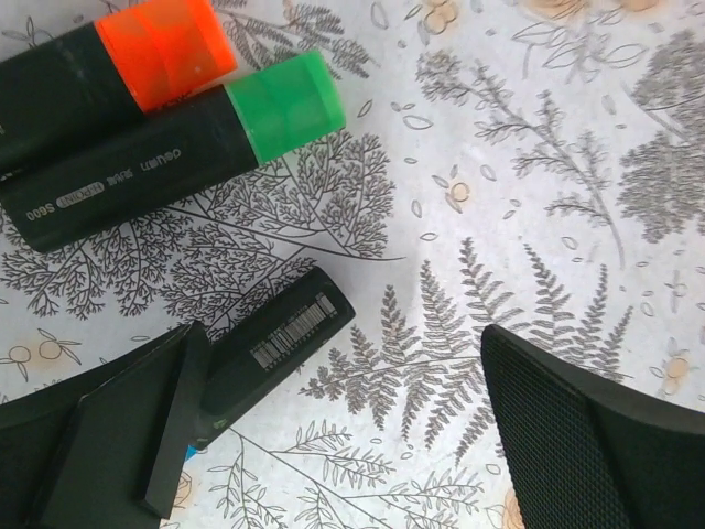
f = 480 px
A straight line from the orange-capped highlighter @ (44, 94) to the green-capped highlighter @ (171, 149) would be 3.6 centimeters long.
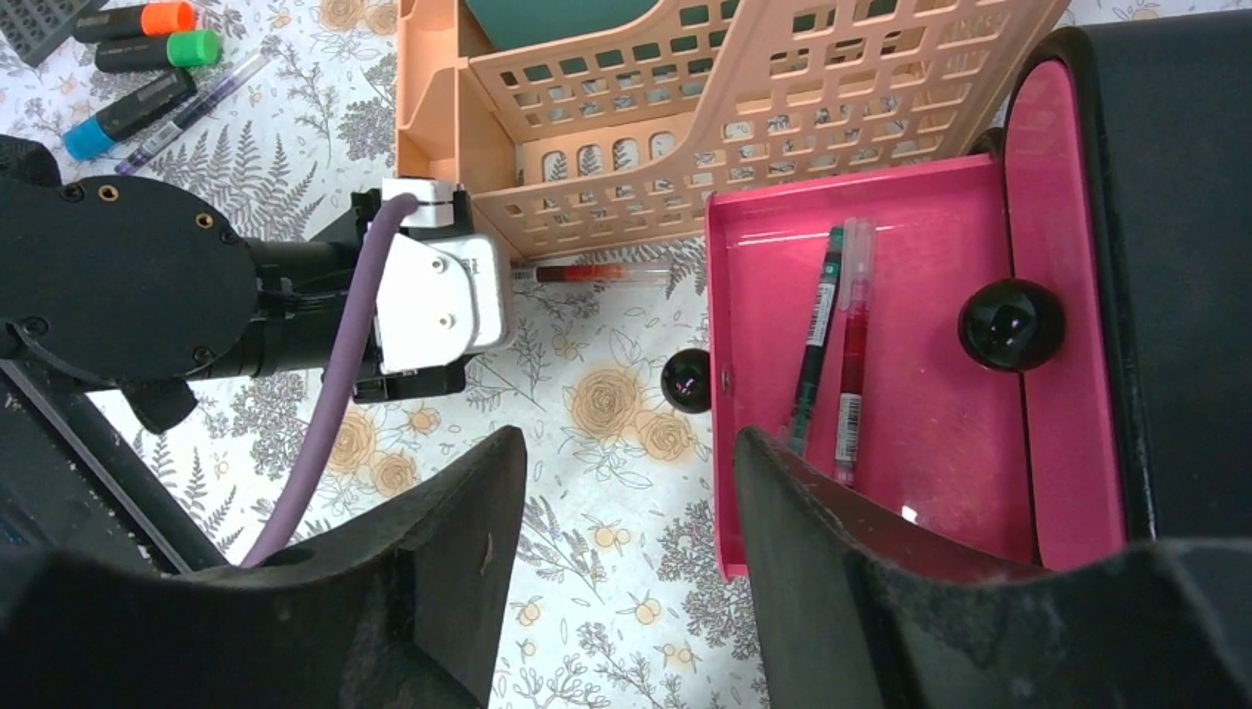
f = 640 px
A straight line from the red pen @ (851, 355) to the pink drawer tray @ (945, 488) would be 6.9 centimeters long.
